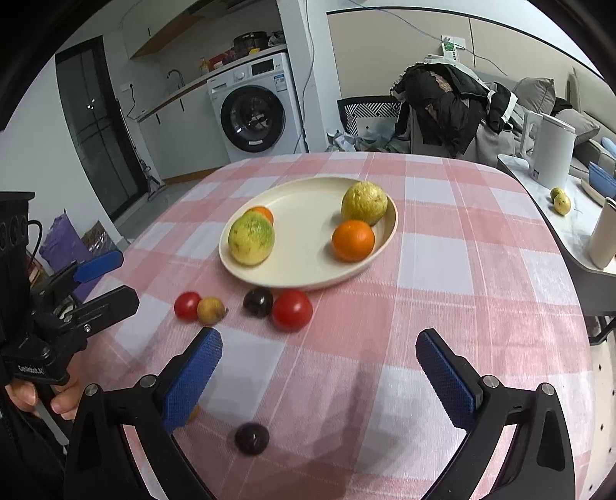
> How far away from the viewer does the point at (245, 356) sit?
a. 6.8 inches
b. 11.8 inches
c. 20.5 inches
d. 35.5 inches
a
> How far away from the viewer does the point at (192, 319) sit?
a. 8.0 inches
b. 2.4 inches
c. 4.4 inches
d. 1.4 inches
a
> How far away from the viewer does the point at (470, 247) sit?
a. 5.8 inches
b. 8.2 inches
b
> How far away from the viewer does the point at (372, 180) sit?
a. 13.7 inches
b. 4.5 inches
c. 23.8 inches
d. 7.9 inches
a
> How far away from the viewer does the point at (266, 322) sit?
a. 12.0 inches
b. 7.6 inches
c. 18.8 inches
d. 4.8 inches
b
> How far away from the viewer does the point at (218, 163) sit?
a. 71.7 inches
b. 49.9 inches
a
